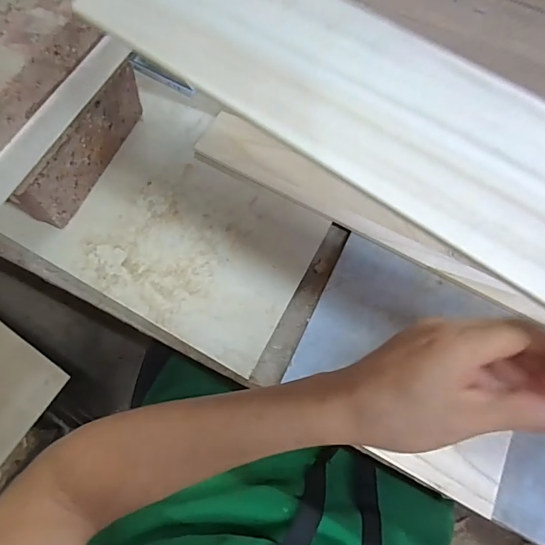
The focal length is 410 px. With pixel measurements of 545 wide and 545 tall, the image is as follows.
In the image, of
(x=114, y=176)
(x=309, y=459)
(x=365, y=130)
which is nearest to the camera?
(x=365, y=130)

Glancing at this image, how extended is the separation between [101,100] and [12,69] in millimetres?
132

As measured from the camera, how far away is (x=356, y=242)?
515mm

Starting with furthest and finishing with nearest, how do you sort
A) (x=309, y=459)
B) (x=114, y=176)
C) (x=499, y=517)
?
(x=309, y=459) > (x=114, y=176) > (x=499, y=517)

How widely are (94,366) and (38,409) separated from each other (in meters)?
0.43

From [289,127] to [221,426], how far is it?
0.19 meters

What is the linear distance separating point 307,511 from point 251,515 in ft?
0.20

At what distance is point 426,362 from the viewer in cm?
24.0

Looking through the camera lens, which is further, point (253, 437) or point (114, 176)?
point (114, 176)

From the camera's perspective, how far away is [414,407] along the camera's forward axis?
0.780ft

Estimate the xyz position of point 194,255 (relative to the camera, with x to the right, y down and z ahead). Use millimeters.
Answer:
(-97, -22, 489)

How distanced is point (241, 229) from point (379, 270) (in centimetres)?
17.2

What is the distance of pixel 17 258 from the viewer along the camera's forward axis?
46.9 cm

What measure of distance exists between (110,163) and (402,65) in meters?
0.41

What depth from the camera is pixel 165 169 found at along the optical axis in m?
0.52

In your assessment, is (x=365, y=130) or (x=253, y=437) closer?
(x=365, y=130)

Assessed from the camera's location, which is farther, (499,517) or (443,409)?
(499,517)

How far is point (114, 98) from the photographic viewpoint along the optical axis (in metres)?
0.46

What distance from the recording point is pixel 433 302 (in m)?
0.48

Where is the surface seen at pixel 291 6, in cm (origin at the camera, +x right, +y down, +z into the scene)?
(1.0, -15.5, 23.2)

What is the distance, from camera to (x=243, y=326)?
46.8 centimetres

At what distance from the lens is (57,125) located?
1.239 ft

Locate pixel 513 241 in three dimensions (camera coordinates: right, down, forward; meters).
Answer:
(0.114, -0.016, 0.210)
